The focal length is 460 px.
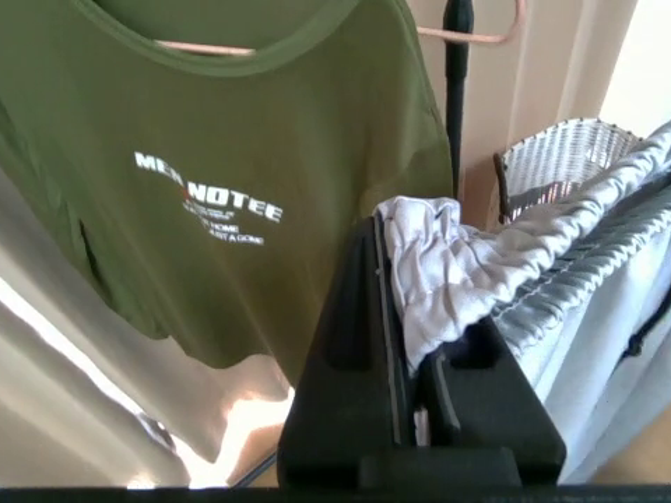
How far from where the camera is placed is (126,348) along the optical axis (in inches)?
28.50

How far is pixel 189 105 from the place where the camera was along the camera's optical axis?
336mm

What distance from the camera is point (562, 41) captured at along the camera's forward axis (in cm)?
97.9

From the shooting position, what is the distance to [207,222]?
43.8cm

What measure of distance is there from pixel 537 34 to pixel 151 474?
1.16 metres

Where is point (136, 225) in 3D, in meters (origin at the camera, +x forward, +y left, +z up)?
(0.484, 0.206, 0.027)

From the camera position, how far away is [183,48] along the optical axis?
0.30m

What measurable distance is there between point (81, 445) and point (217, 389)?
0.25m

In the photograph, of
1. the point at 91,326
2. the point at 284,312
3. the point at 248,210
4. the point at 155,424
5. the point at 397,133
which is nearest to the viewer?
the point at 397,133

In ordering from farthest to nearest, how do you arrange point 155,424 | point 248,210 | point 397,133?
1. point 155,424
2. point 248,210
3. point 397,133

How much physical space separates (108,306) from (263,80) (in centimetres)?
50.3

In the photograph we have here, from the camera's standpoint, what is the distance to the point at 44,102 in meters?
0.40

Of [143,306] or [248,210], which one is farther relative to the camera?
[143,306]

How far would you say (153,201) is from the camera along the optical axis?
45.4cm

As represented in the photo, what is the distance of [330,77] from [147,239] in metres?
0.31

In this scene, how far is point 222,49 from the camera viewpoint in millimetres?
289

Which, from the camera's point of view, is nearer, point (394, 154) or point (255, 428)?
point (394, 154)

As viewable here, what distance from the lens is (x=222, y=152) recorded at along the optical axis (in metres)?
0.36

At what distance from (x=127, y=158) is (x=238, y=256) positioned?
131mm

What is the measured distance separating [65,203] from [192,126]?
26.1cm

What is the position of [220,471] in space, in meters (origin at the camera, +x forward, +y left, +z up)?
(1.005, 0.250, -0.477)

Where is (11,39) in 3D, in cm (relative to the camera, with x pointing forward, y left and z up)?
(35.9, 24.5, 16.1)

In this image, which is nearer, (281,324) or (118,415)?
(281,324)
